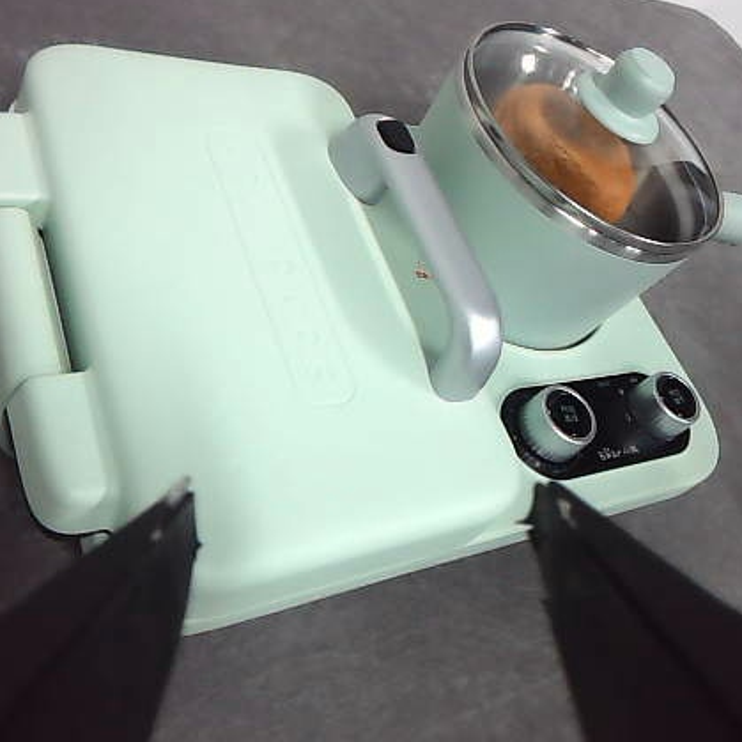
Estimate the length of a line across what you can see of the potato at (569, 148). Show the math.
Actual span ≈ 8.8 cm
Opposite edges: (503, 93), (631, 199)
Span in pixels = √((631 − 503)² + (199 − 93)²) = 166 px
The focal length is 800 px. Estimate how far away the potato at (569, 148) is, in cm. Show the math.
Depth = focal length × actual span ÷ span in pixels = 800 × 8.8 ÷ 166 = 42.4 cm
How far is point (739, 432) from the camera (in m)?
0.570
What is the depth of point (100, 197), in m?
0.323
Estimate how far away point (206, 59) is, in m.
0.541
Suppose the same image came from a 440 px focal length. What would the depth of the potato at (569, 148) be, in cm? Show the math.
Depth = focal length × actual span ÷ span in pixels = 440 × 8.8 ÷ 166 = 23.3 cm
